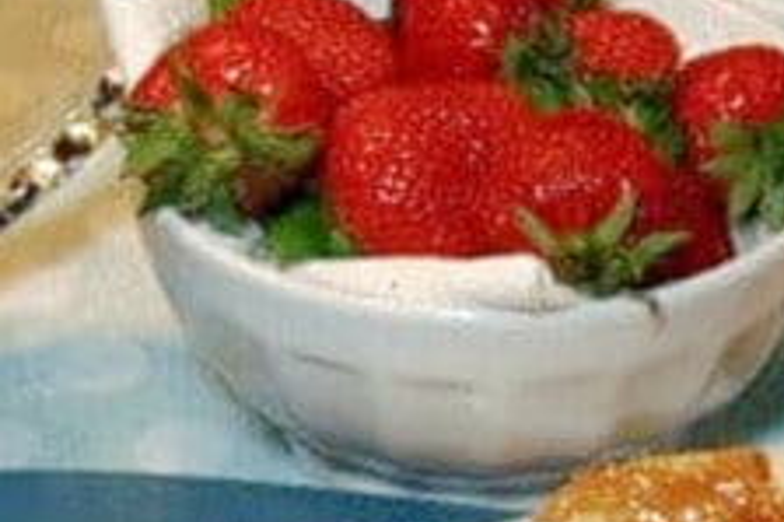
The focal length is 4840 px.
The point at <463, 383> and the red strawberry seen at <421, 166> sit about 3.9 cm from each other.
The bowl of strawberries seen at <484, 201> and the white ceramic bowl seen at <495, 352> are 3.2 cm apart.
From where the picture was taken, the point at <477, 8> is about 88.2 cm away.
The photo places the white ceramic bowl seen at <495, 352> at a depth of 82.7 cm.
